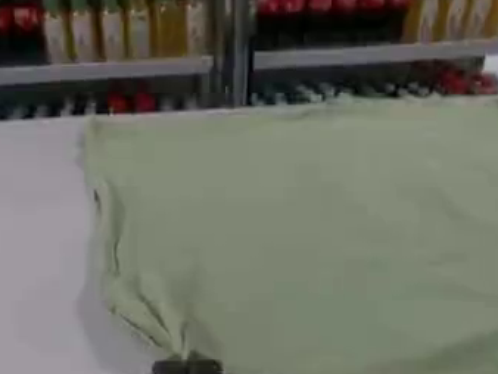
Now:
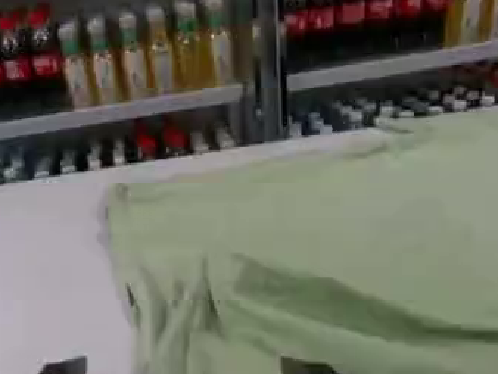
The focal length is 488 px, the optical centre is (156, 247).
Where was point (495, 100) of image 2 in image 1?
[445, 95]
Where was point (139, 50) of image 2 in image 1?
[117, 13]
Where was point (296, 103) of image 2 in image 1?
[262, 81]
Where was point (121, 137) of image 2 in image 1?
[94, 97]
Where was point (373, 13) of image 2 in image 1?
[340, 3]
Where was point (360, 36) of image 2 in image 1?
[325, 23]
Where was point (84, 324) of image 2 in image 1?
[36, 233]
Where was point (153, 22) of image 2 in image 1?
out of view
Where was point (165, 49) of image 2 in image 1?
[143, 14]
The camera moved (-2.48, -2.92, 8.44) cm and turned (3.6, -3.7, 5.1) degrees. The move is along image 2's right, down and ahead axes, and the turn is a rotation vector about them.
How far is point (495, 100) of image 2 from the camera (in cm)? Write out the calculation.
Match in image 1: (445, 95)
Lens distortion: too large to triangulate
Estimated depth ≈ 131.6 cm
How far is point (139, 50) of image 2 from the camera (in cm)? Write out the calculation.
Match in image 1: (117, 13)
Lens distortion: small
Corrected for the turn = (117, 13) rotated by (-3.6, 3.7, -5.1) degrees = (131, 53)
Disparity in x = 131 − 139 = -8 px, too small to triangulate
Estimated depth ≈ 119.2 cm
